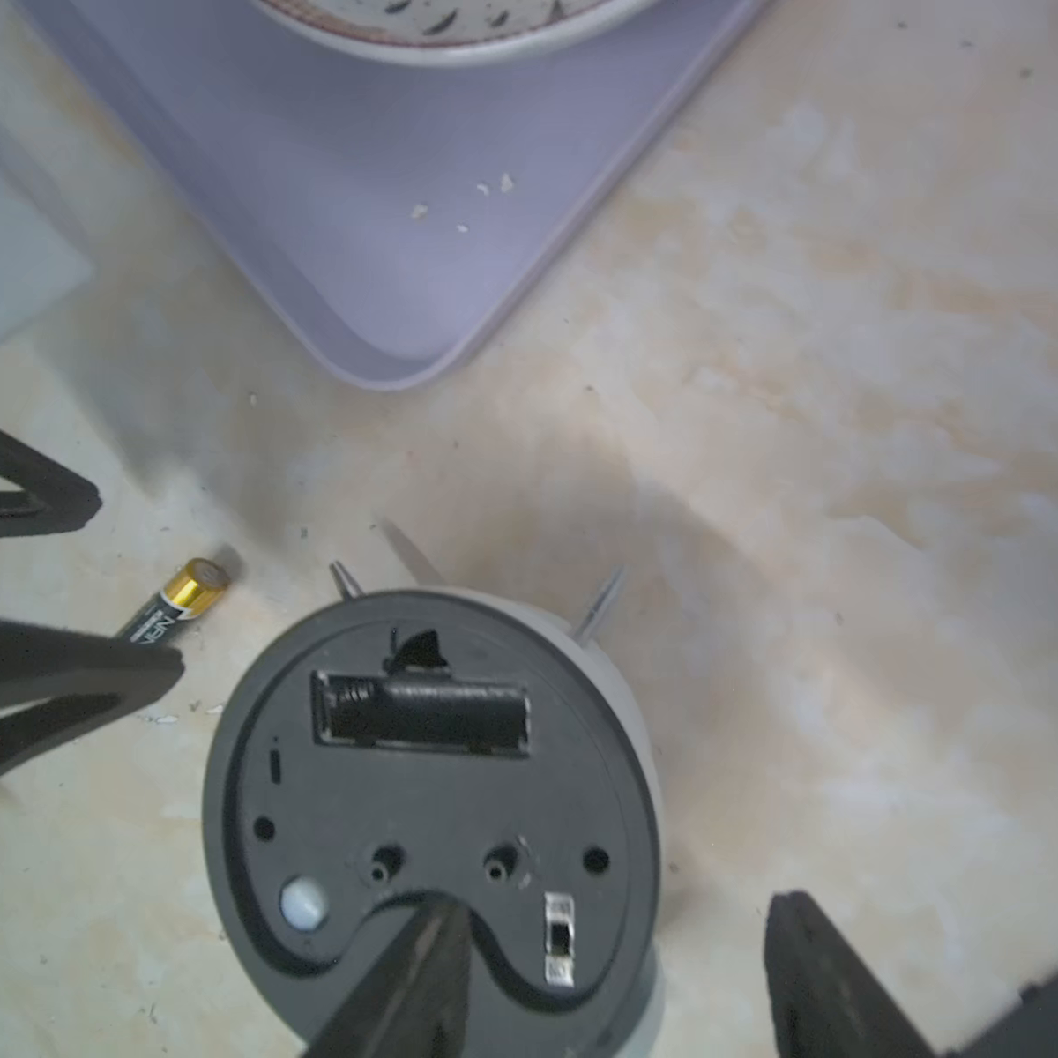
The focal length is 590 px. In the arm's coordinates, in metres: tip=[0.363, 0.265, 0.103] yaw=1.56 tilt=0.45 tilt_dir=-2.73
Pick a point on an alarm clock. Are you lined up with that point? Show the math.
Alarm clock: pixel (437, 807)
Spot straight below the gripper: (652, 801)
Gap right in the picture ≈ -0.051 m
Gap up in the picture ≈ -0.006 m
Picture right, in the arm's axes = (cos(yaw), sin(yaw)) = (cos(1.56), sin(1.56)) = (0.011, 1.000)
Picture up, in the arm's axes = (-sin(yaw), cos(yaw)) = (-1.000, 0.011)
Move = gap right · picture right + gap up · picture up = -0.051 · (0.011, 1.000) + (-0.006) · (-1.000, 0.011) = (0.005, -0.051) m
Target = tip + move = (0.363, 0.265) + (0.005, -0.051) = (0.368, 0.214) m
Distance to move = √(0.005² + (-0.051)²) = 0.051 m
Lined up (within 0.02 m)? 0.051 ≥ 0.02, so no
